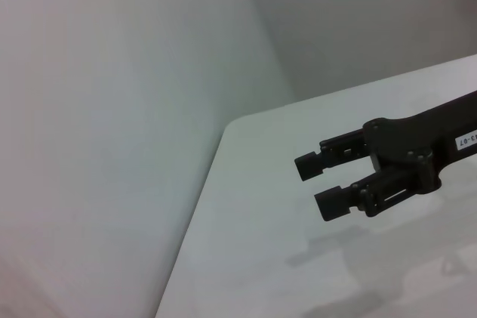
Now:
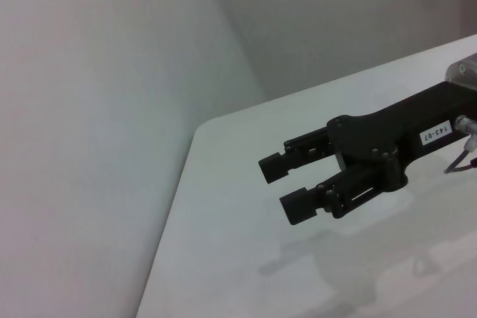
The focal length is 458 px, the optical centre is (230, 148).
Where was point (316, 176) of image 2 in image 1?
[345, 176]
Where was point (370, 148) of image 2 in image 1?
[406, 151]
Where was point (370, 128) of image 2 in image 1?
[406, 131]
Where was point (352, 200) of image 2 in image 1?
[384, 200]
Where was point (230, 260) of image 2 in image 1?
[258, 253]
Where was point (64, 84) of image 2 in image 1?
[108, 76]
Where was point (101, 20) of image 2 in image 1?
[143, 15]
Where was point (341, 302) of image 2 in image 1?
[367, 299]
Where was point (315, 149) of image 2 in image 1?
[350, 150]
